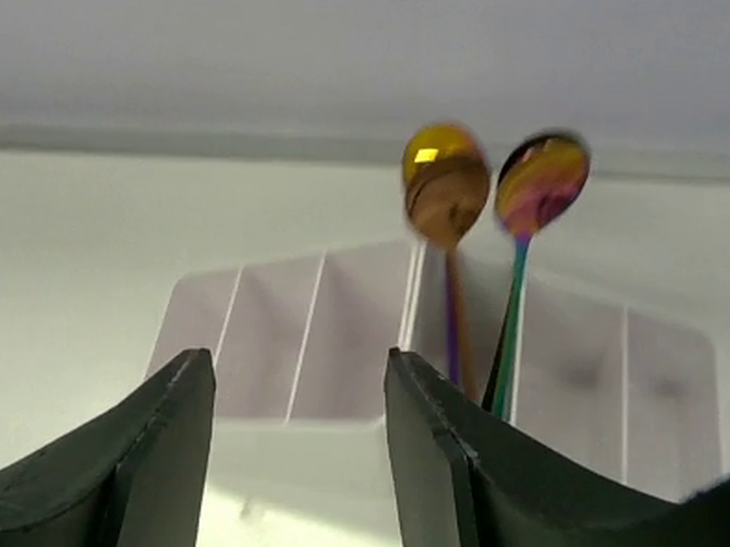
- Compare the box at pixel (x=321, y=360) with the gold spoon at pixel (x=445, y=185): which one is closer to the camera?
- The gold spoon
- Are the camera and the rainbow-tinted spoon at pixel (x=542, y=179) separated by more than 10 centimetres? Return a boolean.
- True
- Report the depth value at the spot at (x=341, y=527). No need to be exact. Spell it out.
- Forty-one centimetres
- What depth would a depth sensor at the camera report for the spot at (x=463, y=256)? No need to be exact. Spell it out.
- Thirty-five centimetres
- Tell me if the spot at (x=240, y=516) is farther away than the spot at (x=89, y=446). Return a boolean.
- True
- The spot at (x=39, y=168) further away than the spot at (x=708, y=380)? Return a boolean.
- True
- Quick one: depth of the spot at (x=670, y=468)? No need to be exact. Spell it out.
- Thirty-six centimetres
